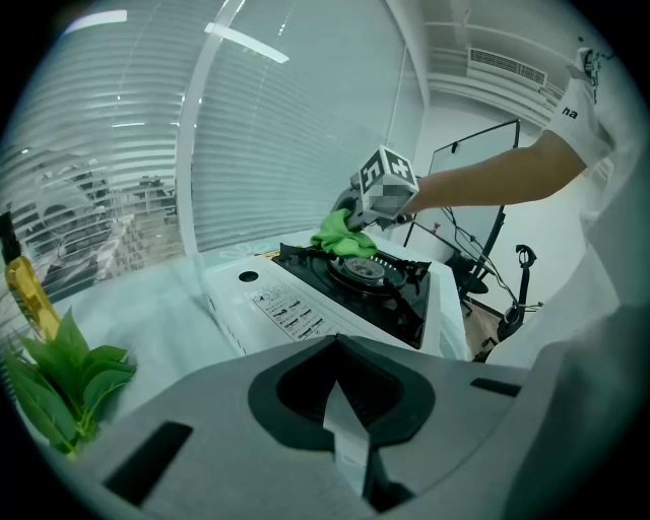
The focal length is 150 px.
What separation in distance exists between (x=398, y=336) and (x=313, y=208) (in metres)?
0.623

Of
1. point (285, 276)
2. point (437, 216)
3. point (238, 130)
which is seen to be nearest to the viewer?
point (285, 276)

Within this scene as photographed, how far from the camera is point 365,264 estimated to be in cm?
26.7

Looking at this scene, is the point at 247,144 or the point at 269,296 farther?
the point at 247,144

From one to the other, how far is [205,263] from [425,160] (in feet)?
7.824

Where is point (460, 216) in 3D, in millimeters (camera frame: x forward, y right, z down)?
(880, 937, -305)

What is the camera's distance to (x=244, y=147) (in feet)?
1.080

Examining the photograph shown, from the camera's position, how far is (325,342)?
0.309ft

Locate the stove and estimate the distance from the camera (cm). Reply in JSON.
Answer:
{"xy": [305, 305], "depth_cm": 14.6}

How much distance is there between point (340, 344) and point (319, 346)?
1.5cm

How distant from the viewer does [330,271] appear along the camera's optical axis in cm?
21.6

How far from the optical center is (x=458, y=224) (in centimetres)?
89.7

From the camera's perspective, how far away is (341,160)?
25.86 inches

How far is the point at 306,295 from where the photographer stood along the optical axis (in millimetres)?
160

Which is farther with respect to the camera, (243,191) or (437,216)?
(437,216)

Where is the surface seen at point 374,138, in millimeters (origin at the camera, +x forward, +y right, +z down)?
(768, 271, -732)

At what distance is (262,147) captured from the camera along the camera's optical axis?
367 millimetres

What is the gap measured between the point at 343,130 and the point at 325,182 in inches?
10.19
